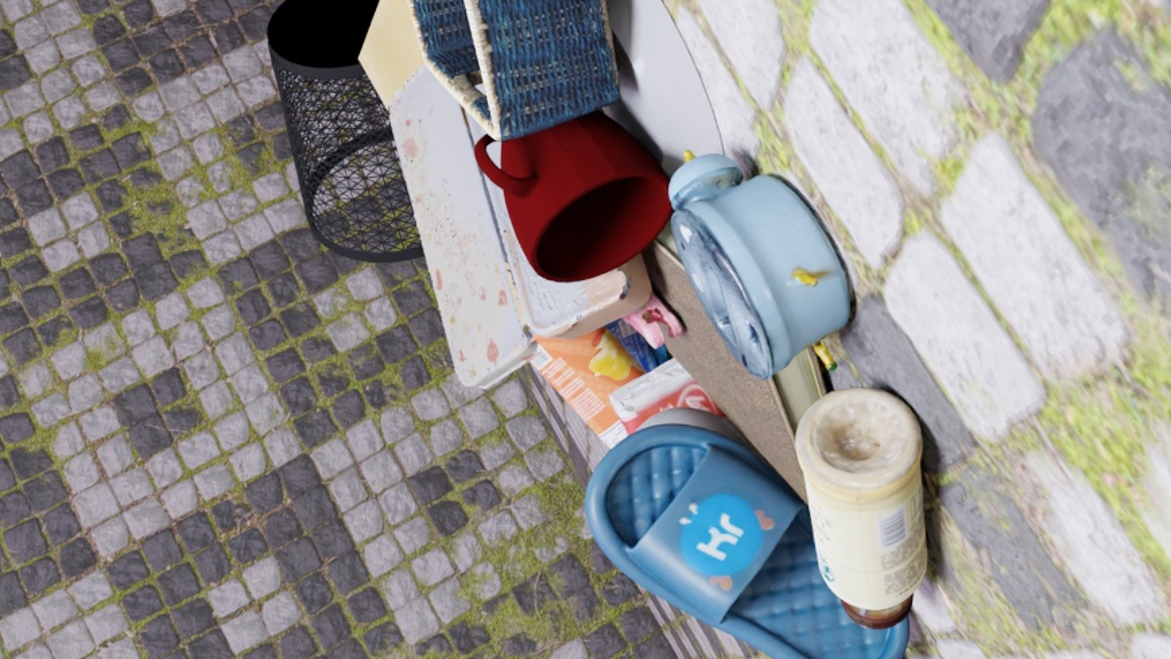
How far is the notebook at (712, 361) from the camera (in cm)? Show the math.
Edges: (657, 240), (803, 494)
True span ≈ 17.9 cm
Span in pixels = √((803 - 657)² + (494 - 240)²) = 293 px
Focal length ≈ 1240 px
Depth = focal length × true span / span in pixels = 1240 × 17.9 / 293 = 75.8 cm
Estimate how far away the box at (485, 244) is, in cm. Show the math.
Edges: (419, 69), (561, 336)
True span ≈ 18.9 cm
Span in pixels = √((561 - 419)² + (336 - 69)²) = 302 px
Depth = focal length × true span / span in pixels = 1240 × 18.9 / 302 = 77.6 cm
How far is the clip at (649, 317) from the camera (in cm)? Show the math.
Edges: (649, 295), (684, 332)
True span ≈ 3.1 cm
Span in pixels = √((684 - 649)² + (332 - 295)²) = 51 px
Depth = focal length × true span / span in pixels = 1240 × 3.1 / 51 = 75.4 cm
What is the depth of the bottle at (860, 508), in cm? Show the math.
Edges: (848, 389), (892, 625)
True span ≈ 12.0 cm
Span in pixels = √((892 - 848)² + (625 - 389)²) = 240 px
Depth = focal length × true span / span in pixels = 1240 × 12.0 / 240 = 62.0 cm
